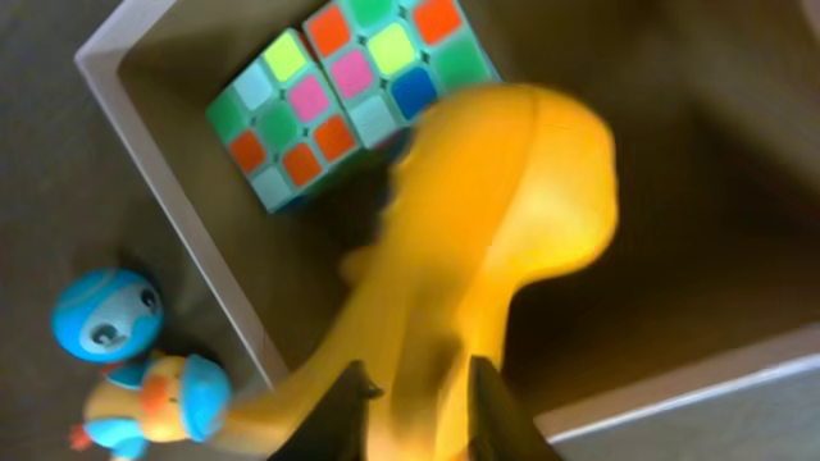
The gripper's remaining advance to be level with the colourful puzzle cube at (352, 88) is 10cm.
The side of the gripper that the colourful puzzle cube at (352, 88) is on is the left.
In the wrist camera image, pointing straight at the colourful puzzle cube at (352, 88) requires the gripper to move up.
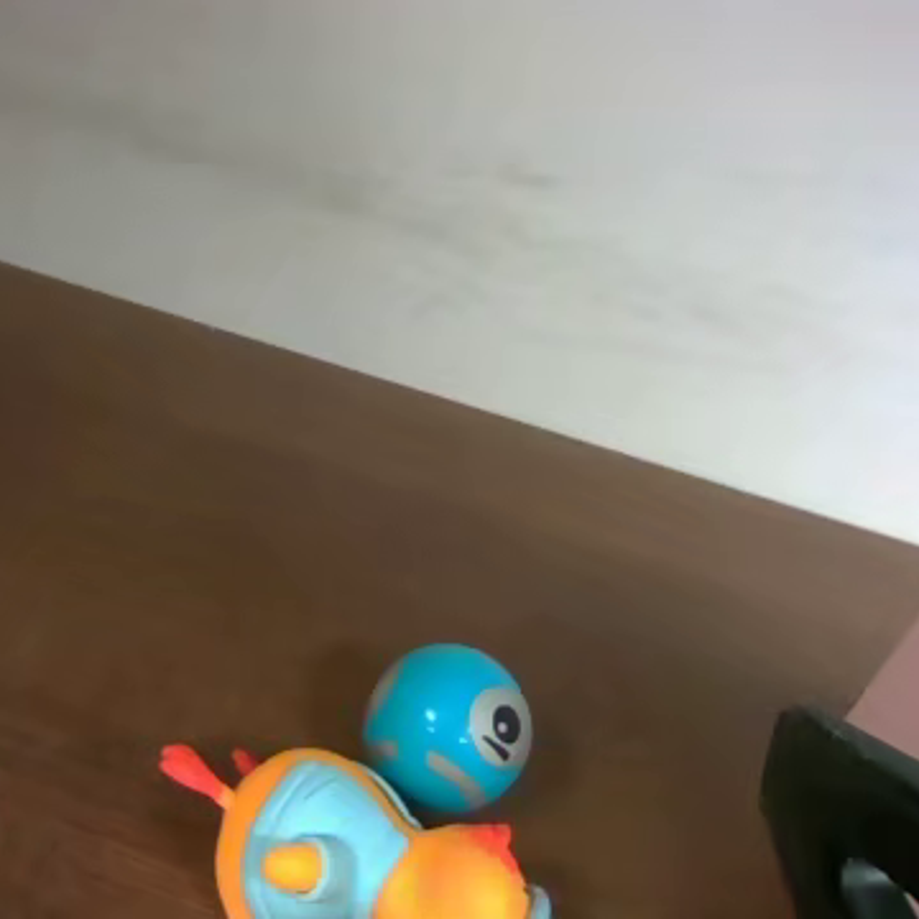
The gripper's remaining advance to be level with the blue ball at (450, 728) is 14cm.
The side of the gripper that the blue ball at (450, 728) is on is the right.
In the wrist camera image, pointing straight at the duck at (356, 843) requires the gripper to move down.
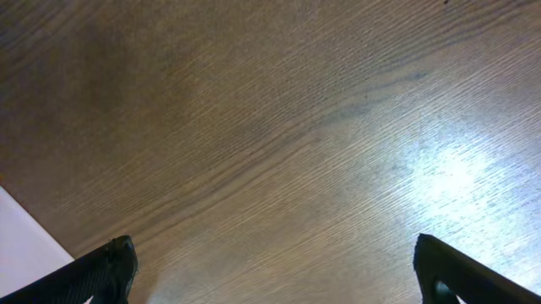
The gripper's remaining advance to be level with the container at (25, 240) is 11cm.
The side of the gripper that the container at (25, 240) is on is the left.
